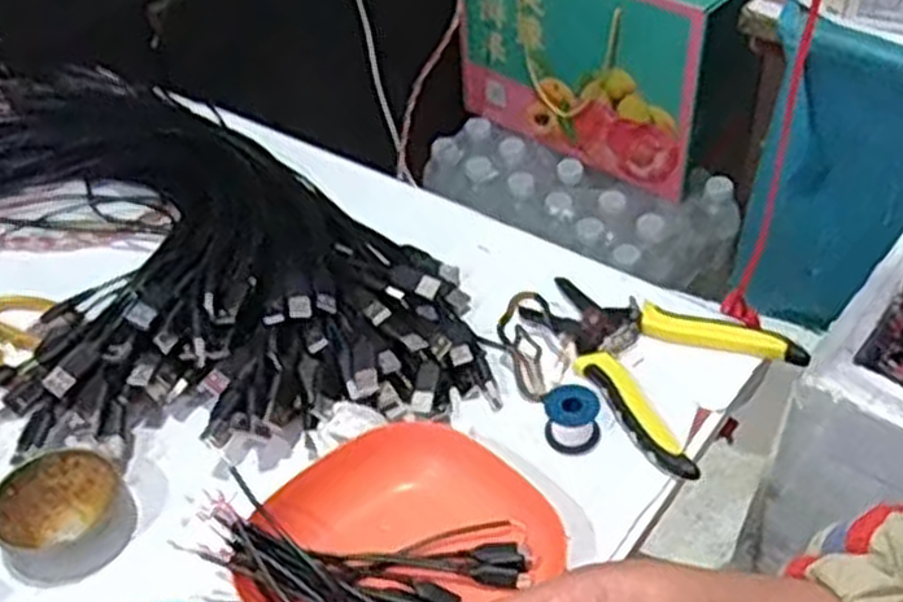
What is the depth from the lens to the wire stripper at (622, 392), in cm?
59.1
